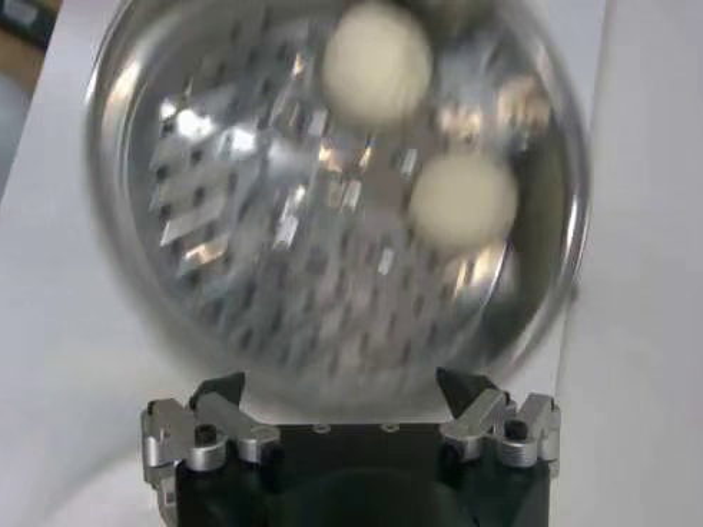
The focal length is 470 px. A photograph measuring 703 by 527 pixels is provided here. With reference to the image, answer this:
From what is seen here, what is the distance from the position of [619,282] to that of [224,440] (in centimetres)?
54.1

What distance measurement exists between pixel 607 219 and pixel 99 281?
1.809 feet

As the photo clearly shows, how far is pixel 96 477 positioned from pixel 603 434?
51.7cm

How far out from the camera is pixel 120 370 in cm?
40.2

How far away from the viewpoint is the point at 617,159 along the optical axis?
0.581m

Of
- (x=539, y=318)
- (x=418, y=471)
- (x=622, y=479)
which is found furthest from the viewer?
(x=622, y=479)

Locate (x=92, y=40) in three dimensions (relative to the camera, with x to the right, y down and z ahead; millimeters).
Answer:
(-246, -210, 432)

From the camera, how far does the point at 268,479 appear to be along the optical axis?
13.7 cm

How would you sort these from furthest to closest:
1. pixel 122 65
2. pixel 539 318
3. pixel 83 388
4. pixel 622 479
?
pixel 622 479
pixel 83 388
pixel 539 318
pixel 122 65

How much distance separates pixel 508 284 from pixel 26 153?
1.373ft

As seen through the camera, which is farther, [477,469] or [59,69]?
[59,69]

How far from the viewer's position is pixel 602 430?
0.531 metres

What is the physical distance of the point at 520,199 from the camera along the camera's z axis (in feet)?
1.082

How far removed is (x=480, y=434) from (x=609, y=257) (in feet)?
1.591

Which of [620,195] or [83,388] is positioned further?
[620,195]

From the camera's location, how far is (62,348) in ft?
1.280

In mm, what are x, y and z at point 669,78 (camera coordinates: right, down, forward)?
(391, -228, 607)

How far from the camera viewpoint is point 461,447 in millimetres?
148

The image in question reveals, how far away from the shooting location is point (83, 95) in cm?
42.3

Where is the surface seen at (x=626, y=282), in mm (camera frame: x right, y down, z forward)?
(316, 23, 561)

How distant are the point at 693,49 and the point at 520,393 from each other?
48.4 centimetres

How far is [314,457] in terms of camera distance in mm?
146

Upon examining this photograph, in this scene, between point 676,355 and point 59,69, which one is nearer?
point 59,69
